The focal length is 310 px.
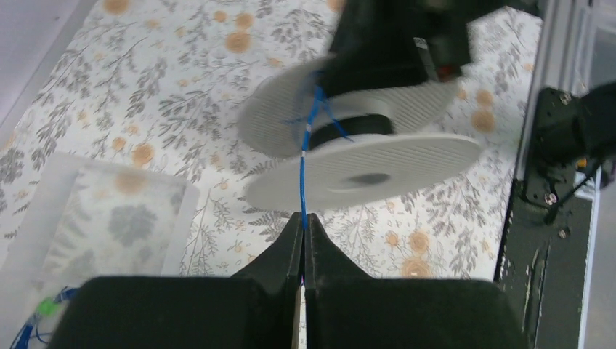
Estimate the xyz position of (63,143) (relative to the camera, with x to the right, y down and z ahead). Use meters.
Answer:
(-0.346, -0.048, 0.434)

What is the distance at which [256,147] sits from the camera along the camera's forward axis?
0.316 meters

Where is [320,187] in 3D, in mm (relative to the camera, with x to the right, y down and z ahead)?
(9, 7, 250)

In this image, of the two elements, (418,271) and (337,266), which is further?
(418,271)

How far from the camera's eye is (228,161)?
0.445m

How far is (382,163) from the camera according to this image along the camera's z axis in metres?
0.219

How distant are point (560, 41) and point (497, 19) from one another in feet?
0.373

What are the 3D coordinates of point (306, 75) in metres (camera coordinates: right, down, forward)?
(-0.002, -0.071, 0.215)

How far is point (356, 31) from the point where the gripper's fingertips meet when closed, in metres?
0.104

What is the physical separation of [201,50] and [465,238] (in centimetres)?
48.6

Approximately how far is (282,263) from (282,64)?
450 mm

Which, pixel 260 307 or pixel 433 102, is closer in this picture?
pixel 260 307

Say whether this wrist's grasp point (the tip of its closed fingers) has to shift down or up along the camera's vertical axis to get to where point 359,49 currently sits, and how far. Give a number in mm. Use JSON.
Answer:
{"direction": "up", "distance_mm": 91}

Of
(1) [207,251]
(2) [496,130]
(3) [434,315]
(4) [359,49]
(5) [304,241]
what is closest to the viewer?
(3) [434,315]

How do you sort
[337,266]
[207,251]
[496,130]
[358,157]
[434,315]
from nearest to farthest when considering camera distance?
1. [434,315]
2. [337,266]
3. [358,157]
4. [207,251]
5. [496,130]

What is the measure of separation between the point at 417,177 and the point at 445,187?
9.11 inches

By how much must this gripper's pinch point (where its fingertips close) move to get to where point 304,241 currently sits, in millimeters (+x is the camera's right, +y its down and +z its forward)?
(0, 3, -43)

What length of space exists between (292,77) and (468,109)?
1.264 feet

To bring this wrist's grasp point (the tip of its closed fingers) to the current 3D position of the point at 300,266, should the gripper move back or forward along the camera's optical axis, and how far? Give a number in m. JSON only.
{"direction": "back", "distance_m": 0.062}

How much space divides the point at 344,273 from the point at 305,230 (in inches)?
1.65

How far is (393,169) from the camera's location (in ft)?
0.768

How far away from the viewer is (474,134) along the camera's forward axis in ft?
1.588

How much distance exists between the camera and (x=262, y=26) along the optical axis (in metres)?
0.500

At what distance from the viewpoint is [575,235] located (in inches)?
17.85

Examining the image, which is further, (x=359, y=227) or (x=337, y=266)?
(x=359, y=227)

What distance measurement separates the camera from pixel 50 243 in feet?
1.316

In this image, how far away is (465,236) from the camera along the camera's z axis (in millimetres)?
446
